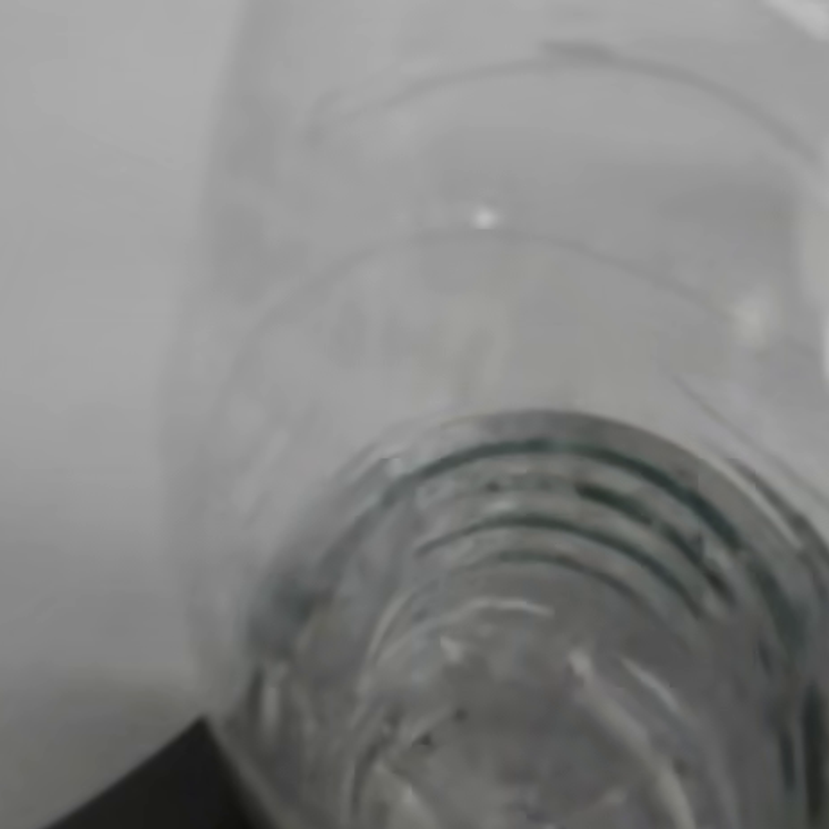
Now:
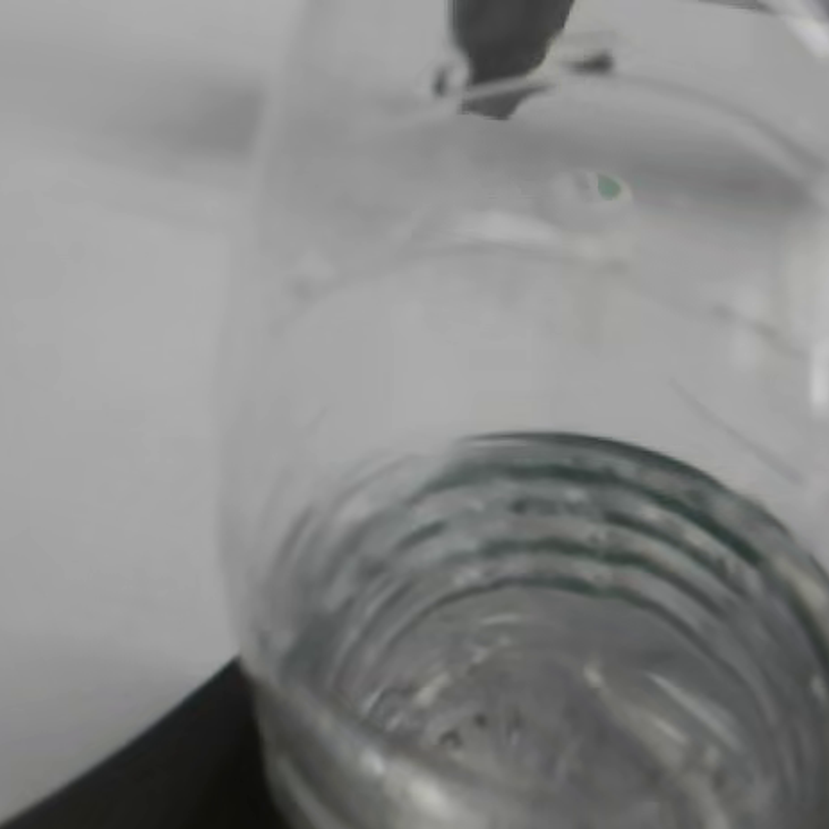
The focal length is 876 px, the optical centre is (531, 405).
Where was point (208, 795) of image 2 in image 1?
on the gripper
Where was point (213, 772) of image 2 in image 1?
on the gripper
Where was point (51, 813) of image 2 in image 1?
on the gripper
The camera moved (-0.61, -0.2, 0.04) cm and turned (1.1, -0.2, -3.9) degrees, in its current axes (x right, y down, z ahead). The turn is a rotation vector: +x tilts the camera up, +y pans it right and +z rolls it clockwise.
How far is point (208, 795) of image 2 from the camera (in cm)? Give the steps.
In image 1: it moves with the camera, so can't triangulate
Depth by eye ≈ 7.7 cm
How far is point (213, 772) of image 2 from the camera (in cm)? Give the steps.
In image 1: it moves with the camera, so can't triangulate
Depth by eye ≈ 7.8 cm
